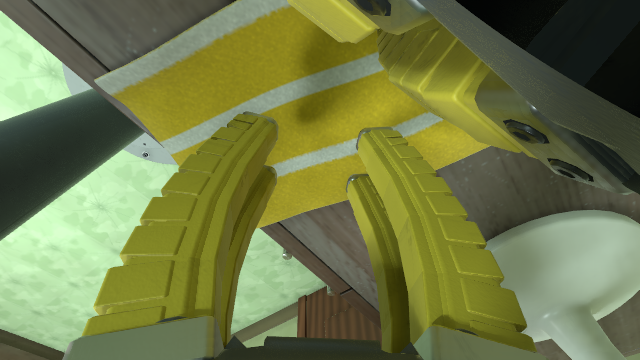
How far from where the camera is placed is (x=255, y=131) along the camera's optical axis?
0.393 ft

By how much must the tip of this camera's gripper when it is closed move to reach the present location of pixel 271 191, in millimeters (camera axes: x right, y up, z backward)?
(-24, -16, -3)

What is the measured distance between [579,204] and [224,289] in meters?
0.300

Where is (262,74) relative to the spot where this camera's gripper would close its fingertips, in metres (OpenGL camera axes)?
(-0.033, 0.056, -0.021)

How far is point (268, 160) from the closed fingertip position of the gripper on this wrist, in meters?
0.064

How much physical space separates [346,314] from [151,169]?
1.096m

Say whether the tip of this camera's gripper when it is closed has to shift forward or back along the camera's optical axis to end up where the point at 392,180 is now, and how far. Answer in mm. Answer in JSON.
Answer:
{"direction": "back", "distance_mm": 42}

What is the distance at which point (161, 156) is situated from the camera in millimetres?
1020

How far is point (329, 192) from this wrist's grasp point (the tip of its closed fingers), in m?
0.073

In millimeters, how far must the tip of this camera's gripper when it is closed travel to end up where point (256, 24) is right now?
83

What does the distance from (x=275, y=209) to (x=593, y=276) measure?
11.54 inches

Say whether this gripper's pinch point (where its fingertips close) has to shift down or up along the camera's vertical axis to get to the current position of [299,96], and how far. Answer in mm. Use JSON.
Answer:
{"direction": "up", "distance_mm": 45}

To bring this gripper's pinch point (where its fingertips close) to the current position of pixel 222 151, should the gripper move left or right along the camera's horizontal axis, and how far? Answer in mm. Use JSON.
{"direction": "left", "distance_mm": 35}

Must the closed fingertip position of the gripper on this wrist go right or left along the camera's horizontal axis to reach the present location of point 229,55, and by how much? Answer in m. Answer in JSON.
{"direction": "left", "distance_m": 0.051}

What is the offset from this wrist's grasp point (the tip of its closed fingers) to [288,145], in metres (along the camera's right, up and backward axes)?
(-0.020, 0.015, -0.047)

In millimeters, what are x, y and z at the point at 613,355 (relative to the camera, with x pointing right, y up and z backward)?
(239, -143, -219)

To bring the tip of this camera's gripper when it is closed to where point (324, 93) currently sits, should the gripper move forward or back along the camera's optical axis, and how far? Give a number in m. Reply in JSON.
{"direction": "forward", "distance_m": 0.029}

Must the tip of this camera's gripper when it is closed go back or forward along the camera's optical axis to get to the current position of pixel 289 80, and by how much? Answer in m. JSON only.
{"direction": "forward", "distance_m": 0.024}

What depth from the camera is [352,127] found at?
0.189 metres

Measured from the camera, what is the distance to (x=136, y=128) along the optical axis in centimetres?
69.0
